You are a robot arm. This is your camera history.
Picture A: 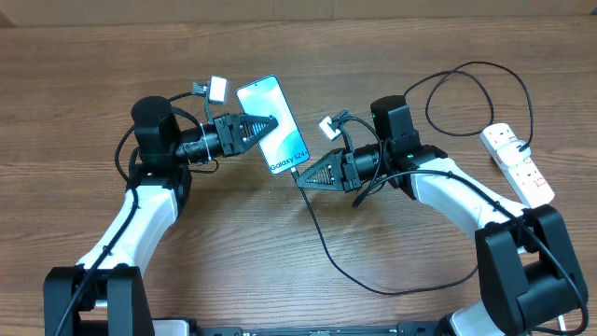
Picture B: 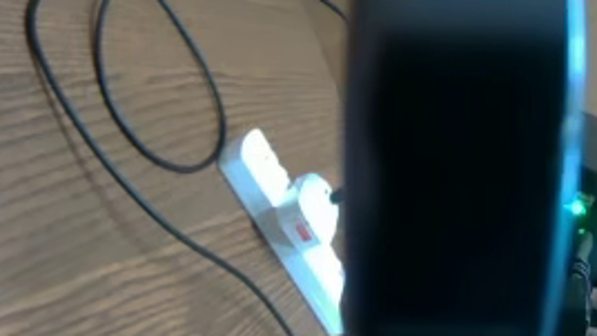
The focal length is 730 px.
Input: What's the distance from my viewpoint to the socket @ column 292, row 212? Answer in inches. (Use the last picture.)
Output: About 23.9 inches.
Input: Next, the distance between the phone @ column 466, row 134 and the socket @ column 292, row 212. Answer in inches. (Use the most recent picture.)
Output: About 22.3 inches.
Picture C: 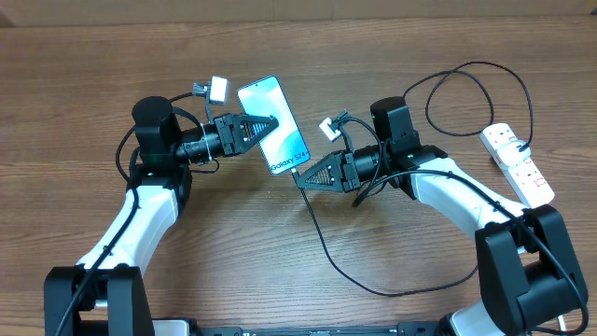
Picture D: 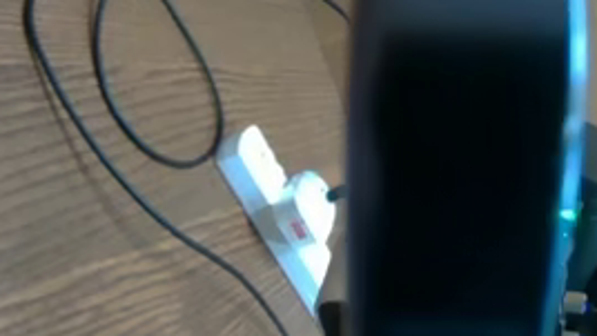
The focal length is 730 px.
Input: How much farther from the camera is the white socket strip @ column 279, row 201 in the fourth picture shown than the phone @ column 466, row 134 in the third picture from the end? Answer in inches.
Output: 22.4 inches.
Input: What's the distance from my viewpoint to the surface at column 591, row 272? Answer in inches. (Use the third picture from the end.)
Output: About 10.2 inches.
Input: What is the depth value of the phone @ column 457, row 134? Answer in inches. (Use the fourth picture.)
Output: About 1.6 inches.
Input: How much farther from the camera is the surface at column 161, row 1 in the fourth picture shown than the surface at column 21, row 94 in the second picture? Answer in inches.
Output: 7.7 inches.
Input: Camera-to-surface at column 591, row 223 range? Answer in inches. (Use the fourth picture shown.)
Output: About 9.7 inches.
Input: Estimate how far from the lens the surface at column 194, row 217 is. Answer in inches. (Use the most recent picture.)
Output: About 21.5 inches.
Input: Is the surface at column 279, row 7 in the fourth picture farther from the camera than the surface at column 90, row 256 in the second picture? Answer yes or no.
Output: Yes.
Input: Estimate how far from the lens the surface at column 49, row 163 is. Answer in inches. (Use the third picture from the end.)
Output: About 17.0 inches.
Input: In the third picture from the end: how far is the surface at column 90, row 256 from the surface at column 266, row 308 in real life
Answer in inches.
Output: About 7.7 inches.
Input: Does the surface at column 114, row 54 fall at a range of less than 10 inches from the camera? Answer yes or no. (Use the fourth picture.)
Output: No.
